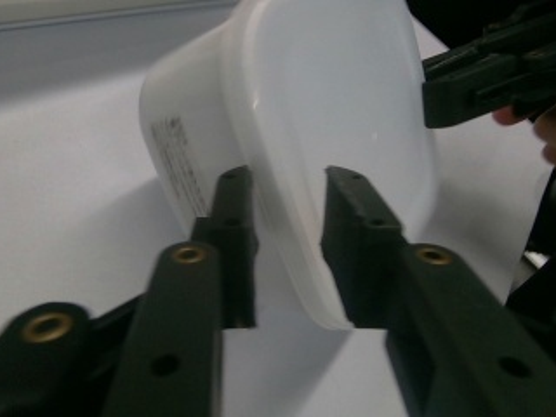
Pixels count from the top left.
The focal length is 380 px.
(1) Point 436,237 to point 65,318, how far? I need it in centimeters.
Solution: 25.1 cm or so.
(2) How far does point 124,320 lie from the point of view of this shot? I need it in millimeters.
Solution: Depth: 65 mm.
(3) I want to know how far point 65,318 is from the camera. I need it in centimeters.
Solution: Close to 5.9 cm.
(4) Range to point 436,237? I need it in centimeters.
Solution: 26.5 cm.
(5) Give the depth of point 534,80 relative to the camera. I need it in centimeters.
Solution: About 16.7 cm.
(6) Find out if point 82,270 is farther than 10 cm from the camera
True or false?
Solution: true
